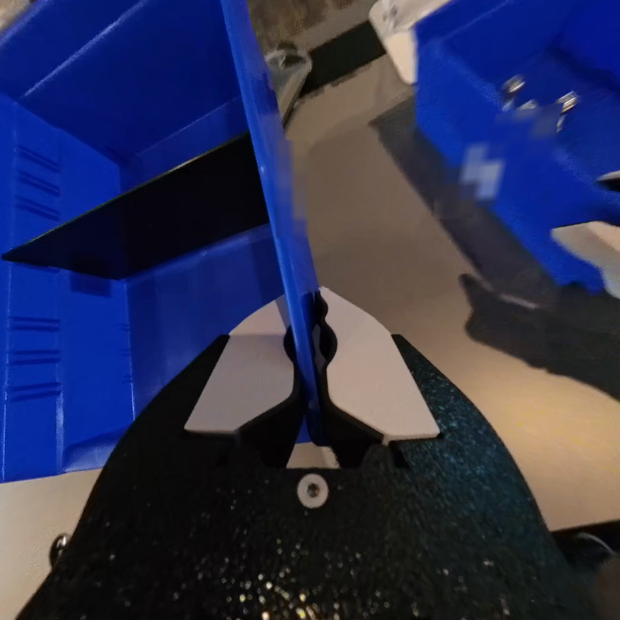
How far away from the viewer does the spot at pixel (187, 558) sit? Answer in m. approx. 0.041 m
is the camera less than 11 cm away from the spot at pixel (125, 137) no
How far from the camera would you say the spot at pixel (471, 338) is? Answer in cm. approx. 25.3 cm
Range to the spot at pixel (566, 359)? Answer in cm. approx. 22.7 cm
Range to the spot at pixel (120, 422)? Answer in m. approx. 0.207 m
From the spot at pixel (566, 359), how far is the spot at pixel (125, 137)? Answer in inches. approx. 17.4 in
